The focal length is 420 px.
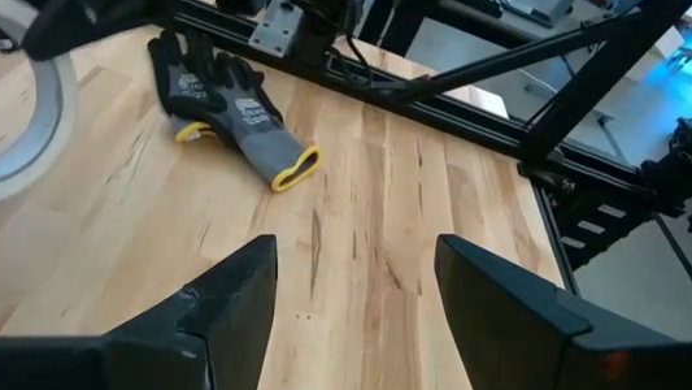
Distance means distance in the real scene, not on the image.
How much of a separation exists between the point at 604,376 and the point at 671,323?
92.77 inches

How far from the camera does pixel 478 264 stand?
0.287ft

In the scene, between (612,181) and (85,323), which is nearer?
(85,323)

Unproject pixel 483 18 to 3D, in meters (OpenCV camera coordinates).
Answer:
(0.351, -0.451, 1.083)

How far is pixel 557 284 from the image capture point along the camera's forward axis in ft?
1.616

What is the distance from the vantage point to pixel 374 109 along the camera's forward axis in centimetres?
59.5

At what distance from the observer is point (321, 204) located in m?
0.438

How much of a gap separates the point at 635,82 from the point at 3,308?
484.2 cm

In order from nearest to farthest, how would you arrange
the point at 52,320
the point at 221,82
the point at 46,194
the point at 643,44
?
the point at 52,320
the point at 46,194
the point at 221,82
the point at 643,44

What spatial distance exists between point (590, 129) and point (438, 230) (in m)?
3.026

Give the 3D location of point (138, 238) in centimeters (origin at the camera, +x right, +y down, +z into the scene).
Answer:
(-17.1, 3.6, 33.6)

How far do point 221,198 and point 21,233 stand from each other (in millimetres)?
159

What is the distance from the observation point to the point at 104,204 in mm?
344

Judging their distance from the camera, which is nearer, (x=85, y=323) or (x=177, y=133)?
(x=85, y=323)

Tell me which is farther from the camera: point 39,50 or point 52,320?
point 52,320

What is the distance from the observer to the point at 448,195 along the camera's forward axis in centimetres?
52.7

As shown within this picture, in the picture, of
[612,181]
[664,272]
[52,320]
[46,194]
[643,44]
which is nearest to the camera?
[52,320]

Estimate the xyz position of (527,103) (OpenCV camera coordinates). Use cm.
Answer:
(124.6, -63.1, 294.2)

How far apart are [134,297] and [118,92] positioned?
9.54 inches

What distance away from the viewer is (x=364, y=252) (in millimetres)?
416

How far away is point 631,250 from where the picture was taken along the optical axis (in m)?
2.163

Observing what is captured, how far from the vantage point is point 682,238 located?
242.2 centimetres

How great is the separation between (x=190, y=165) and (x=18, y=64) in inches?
8.39
